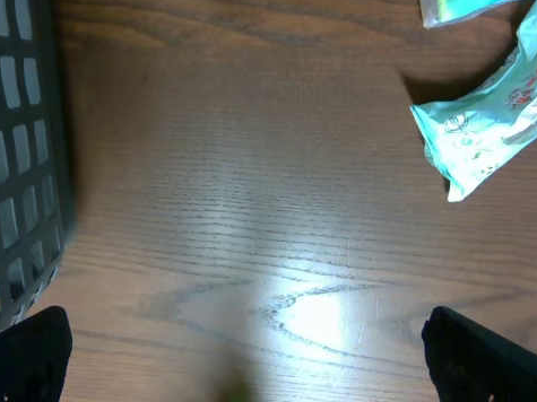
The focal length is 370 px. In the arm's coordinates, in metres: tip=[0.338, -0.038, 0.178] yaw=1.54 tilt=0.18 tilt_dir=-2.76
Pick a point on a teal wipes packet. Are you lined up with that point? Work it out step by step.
Teal wipes packet: pixel (478, 129)
Spot straight below the gripper: (261, 172)
Error right in the image ≈ 0.129 m
Error up in the image ≈ 0.038 m
Image right, in the arm's axes = (cos(yaw), sin(yaw)) = (cos(1.54), sin(1.54)) = (0.031, 1.000)
Image up, in the arm's axes = (-sin(yaw), cos(yaw)) = (-1.000, 0.031)
Move = error right · image right + error up · image up = 0.129 · (0.031, 1.000) + 0.038 · (-1.000, 0.031) = (-0.034, 0.130) m
New position = tip + move = (0.338, -0.038) + (-0.034, 0.130) = (0.304, 0.092) m
Distance to move = √((-0.034)² + 0.130²) = 0.134 m
Lined up (within 0.02 m)? 0.134 ≥ 0.02, so no
